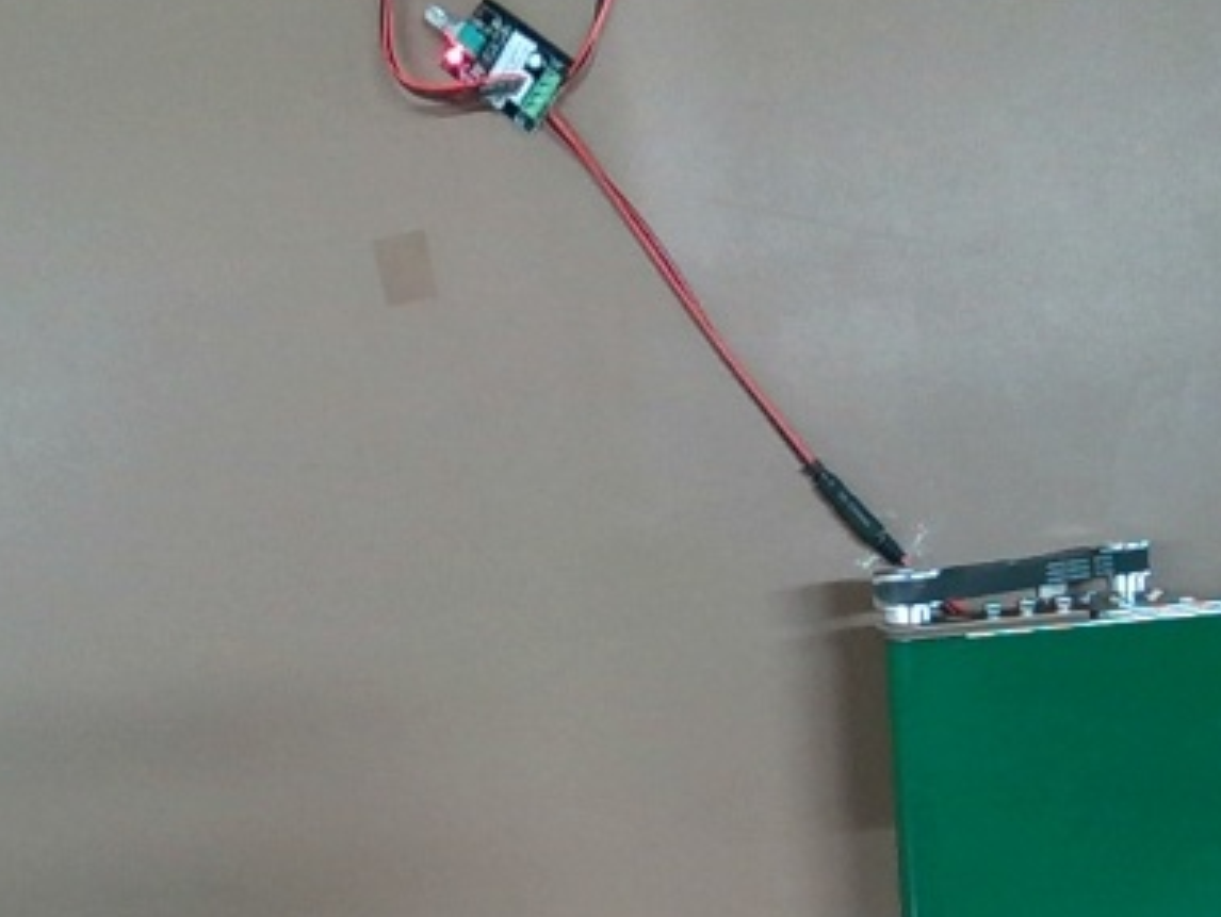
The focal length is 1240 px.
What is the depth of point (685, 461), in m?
0.56
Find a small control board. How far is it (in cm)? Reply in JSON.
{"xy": [497, 55], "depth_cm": 52.9}
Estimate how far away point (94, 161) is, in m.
0.55
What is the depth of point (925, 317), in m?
0.55
